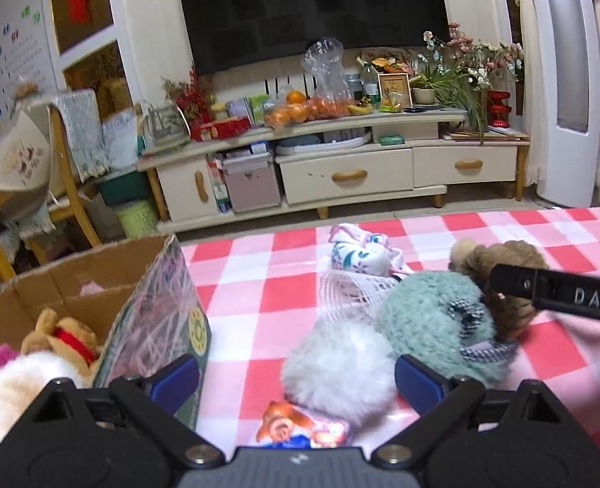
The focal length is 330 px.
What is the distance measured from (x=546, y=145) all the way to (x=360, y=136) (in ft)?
2.782

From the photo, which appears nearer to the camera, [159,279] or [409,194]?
[159,279]

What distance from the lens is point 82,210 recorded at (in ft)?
3.925

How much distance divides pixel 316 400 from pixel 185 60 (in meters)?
1.561

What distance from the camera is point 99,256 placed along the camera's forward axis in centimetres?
22.9

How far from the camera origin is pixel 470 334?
0.557 feet

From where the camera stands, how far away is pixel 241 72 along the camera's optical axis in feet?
4.342

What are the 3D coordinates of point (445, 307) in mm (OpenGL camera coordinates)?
(89, -37, -183)

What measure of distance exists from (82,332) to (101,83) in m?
1.648

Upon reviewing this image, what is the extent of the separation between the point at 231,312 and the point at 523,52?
61.78 inches

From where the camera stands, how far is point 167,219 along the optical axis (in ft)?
4.599

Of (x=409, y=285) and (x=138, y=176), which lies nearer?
(x=409, y=285)

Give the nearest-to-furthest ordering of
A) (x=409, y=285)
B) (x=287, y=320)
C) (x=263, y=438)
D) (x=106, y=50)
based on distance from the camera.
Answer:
(x=263, y=438)
(x=409, y=285)
(x=287, y=320)
(x=106, y=50)

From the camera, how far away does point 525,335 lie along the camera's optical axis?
202 mm

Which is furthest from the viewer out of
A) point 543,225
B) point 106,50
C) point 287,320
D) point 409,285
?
point 106,50

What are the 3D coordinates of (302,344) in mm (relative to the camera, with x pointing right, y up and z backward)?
(2, -59, -184)

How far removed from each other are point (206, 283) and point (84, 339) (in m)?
0.148

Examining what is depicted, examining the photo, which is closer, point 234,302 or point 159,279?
point 159,279

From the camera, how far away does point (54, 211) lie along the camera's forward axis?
3.767 feet

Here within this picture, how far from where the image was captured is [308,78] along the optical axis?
1336mm

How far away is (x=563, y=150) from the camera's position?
1.028m

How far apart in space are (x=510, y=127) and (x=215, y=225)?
1510 mm

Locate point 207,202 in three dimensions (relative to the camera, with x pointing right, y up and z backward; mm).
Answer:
(-394, 183, -1342)
